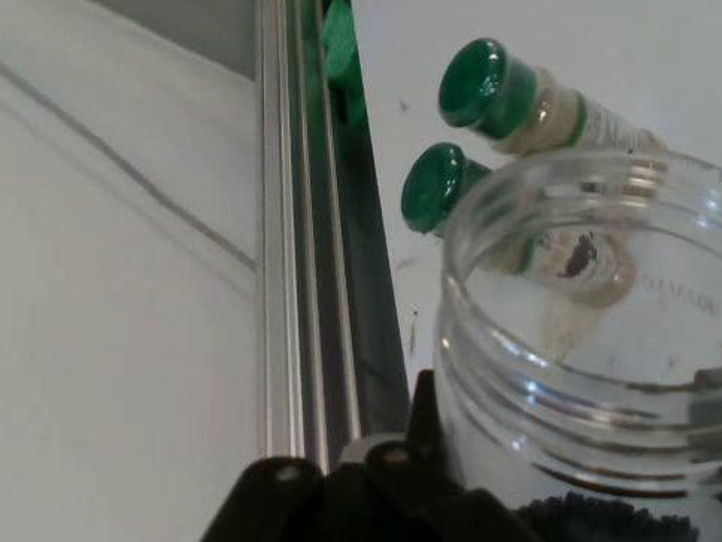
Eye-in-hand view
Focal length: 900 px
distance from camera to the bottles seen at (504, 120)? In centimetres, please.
Approximately 34.9cm

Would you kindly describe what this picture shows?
A wrist or gripper camera looks down at an open clear plastic jar in front of two small green-capped bottles lying on a white surface, with metal rails running alongside and dark gripper parts at the bottom.

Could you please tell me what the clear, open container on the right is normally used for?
Holding or storing things.

